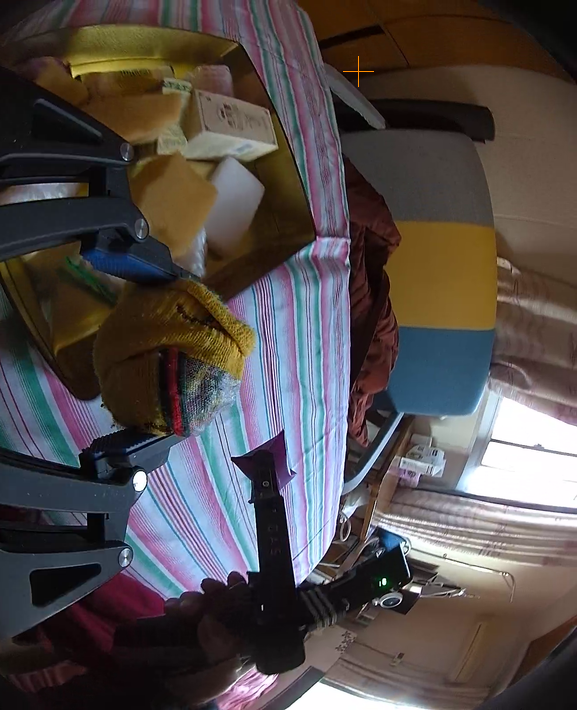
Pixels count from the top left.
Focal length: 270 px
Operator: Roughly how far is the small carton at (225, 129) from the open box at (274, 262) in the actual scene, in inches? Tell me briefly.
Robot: 5.4 in
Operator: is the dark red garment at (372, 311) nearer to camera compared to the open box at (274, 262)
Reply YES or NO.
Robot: NO.
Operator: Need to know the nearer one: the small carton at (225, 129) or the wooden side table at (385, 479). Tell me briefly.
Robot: The small carton sits closer.
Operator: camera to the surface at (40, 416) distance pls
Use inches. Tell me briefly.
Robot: That's 5.7 in.
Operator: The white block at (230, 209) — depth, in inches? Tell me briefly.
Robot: About 9.2 in from the camera.
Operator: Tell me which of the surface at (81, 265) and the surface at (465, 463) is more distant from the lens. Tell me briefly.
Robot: That's the surface at (465, 463).
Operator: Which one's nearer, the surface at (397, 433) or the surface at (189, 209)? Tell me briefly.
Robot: The nearer one is the surface at (189, 209).
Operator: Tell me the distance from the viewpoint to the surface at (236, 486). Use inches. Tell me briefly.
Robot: Somewhere near 13.1 in.
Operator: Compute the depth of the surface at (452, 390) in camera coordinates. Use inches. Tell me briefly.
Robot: I'd estimate 35.6 in.
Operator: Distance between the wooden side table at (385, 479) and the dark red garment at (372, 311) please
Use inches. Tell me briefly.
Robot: About 32.5 in, straight-line.
